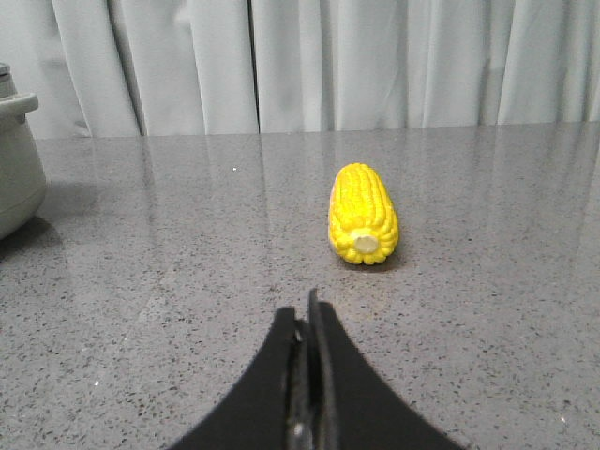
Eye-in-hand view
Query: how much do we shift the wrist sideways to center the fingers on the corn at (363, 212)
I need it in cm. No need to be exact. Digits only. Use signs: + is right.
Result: 4
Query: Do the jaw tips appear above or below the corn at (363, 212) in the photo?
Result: below
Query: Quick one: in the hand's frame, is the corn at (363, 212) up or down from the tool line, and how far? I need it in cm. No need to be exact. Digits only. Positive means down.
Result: 4
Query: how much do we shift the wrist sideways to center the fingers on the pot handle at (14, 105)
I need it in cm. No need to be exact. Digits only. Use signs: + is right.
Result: -21
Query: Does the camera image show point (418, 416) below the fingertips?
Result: yes
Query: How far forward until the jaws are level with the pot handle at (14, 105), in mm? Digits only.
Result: 249
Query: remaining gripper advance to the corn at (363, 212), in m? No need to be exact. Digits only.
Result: 0.21
